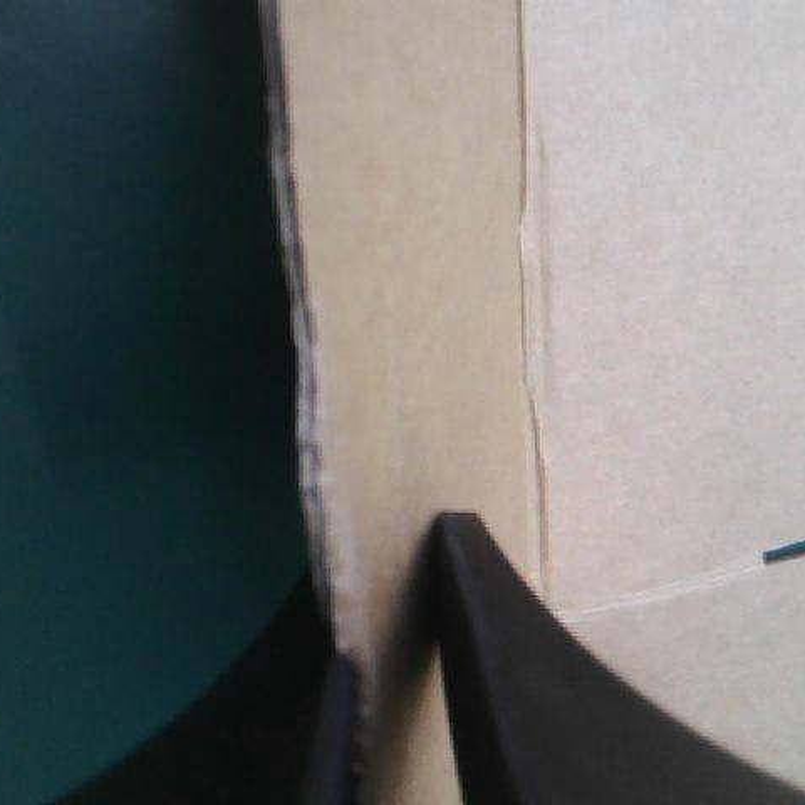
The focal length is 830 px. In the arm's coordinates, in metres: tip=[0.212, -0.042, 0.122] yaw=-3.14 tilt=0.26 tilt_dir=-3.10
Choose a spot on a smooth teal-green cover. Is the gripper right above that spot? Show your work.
Smooth teal-green cover: pixel (86, 537)
Going straight down, the gripper lands at: (408, 578)
Gap right in the image ≈ -0.049 m
Gap up in the image ≈ -0.014 m (as if seen from straight overhead; perspective puts the point's pixel above the landing spot)
Image right, in the arm's axes = (cos(yaw), sin(yaw)) = (cos(-3.14), sin(-3.14)) = (-1.000, -0.002)
Image up, in the arm's axes = (-sin(yaw), cos(yaw)) = (0.002, -1.000)
Move = gap right · image right + gap up · image up = -0.049 · (-1.000, -0.002) + (-0.014) · (0.002, -1.000) = (0.049, 0.014) m
Goal = tip + move = (0.212, -0.042) + (0.049, 0.014) = (0.261, -0.028) m
Distance to move = √(0.049² + 0.014²) = 0.051 m
Lined up (within 0.02 m)? 0.051 ≥ 0.02, so no
